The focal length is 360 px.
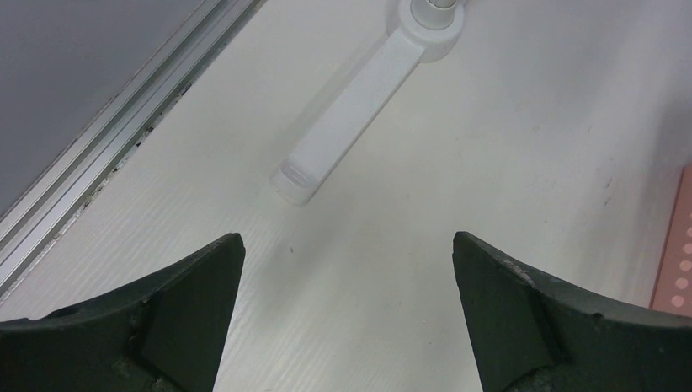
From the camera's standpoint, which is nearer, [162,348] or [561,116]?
[162,348]

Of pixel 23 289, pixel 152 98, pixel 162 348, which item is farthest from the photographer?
pixel 152 98

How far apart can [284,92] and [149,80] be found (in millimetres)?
110

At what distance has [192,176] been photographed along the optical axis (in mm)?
264

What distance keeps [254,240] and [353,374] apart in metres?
0.117

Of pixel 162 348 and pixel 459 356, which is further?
pixel 459 356

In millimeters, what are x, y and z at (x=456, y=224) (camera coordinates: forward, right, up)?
(283, 87, -22)

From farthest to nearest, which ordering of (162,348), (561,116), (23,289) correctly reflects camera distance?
(561,116), (23,289), (162,348)

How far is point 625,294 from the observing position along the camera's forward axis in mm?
292

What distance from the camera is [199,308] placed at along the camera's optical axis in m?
0.106

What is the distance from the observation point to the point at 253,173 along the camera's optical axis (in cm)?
27.0

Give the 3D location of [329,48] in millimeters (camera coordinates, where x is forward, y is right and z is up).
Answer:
(296, -13, 120)

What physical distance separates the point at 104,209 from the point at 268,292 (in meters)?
0.126

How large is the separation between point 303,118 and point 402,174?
89 millimetres

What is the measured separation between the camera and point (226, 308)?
0.420 feet

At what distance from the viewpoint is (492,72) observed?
0.313 metres

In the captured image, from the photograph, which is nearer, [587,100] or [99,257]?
[99,257]

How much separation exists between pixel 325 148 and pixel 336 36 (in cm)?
10.4

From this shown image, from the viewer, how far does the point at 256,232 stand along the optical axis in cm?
26.3

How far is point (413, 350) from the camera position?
0.262 m

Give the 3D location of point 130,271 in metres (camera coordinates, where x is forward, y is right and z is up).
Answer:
(0.248, -0.147, -0.051)

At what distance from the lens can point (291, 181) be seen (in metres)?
0.252

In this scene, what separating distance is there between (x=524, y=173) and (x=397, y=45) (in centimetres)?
14.8
